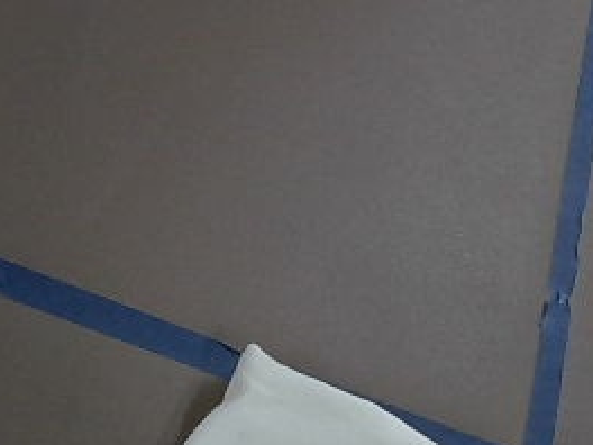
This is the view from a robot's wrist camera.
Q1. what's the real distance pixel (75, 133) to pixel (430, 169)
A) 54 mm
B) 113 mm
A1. B

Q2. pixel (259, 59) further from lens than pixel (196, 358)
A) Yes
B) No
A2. A

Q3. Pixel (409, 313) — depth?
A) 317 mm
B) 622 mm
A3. A

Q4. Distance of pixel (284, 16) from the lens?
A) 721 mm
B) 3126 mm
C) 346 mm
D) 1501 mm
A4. C

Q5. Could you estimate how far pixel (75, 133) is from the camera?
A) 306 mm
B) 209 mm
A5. A

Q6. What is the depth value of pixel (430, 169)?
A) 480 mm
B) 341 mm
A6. B

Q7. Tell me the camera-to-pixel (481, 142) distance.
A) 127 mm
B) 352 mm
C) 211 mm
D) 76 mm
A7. B

